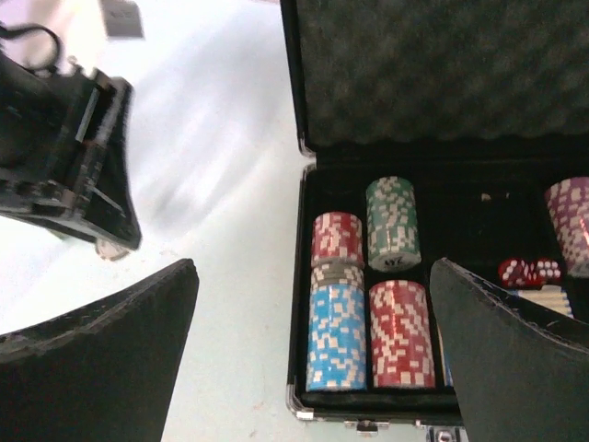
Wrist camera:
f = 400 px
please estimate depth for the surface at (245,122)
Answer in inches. It's roughly 17.6in from the lens.
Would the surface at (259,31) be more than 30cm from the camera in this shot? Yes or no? yes
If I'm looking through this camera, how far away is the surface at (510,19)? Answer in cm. Around 26.9cm.
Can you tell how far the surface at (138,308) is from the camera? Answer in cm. That's 10.4cm.
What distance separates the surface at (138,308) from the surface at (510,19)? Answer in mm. Approximately 302mm.
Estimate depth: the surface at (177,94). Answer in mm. Close to 494mm.
